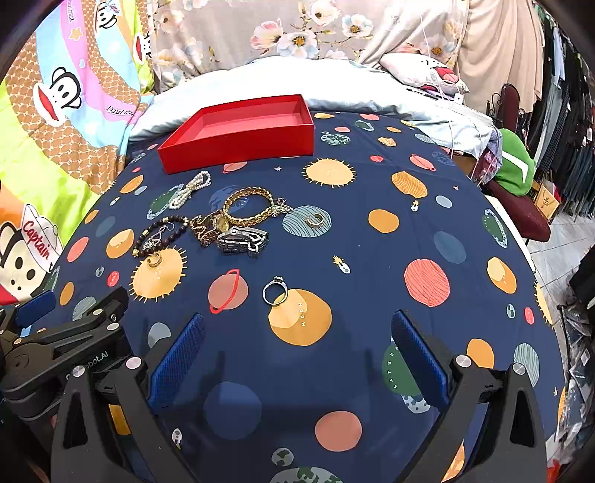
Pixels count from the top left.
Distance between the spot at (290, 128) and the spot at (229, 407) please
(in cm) I get 32.0 cm.
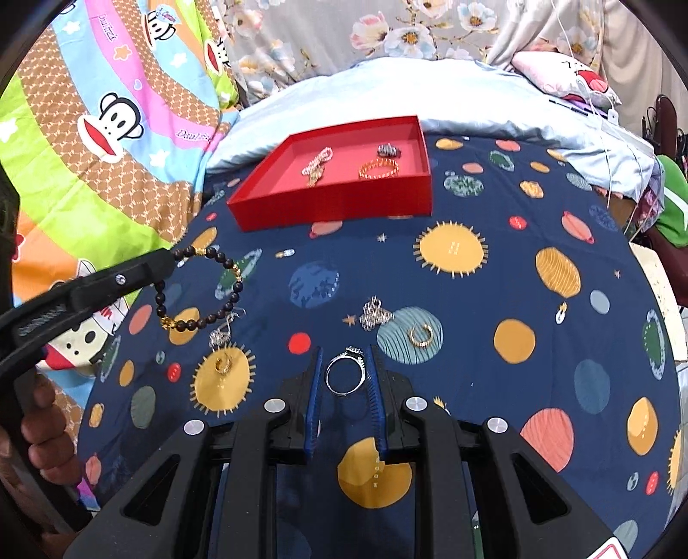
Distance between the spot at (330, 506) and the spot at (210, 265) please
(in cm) I get 29.8 cm.
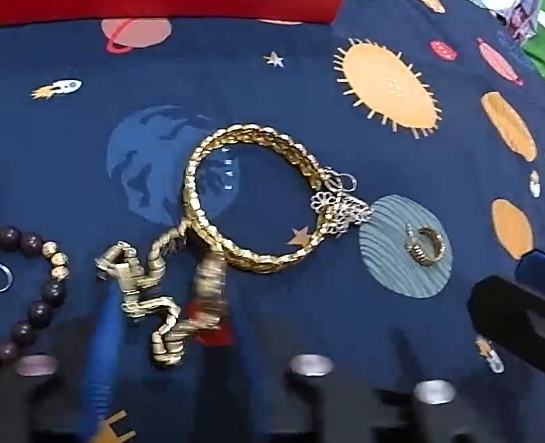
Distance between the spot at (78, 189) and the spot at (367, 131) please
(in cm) I get 13.4 cm.
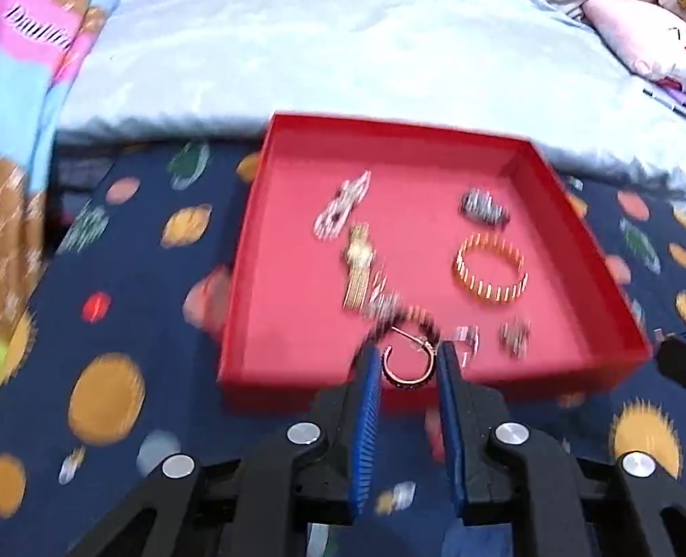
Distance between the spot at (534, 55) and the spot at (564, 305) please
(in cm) I get 55.6 cm.
